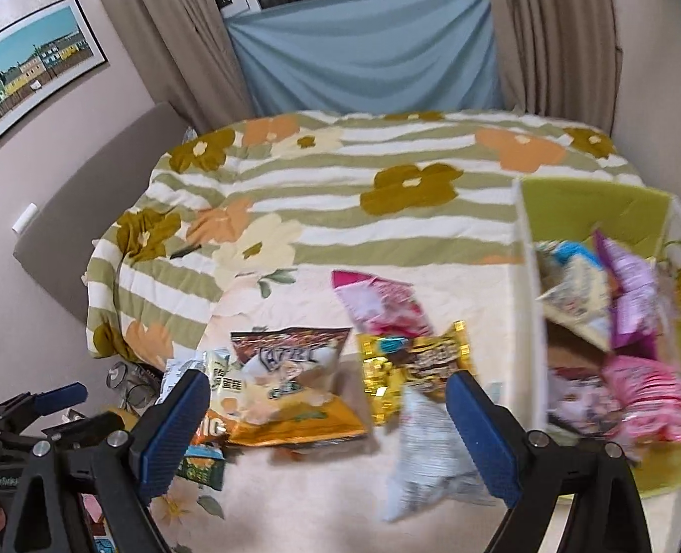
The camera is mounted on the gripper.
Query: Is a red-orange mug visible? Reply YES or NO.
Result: NO
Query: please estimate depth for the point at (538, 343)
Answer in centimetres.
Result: 16.9 centimetres
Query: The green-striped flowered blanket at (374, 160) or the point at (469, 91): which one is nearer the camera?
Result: the green-striped flowered blanket at (374, 160)
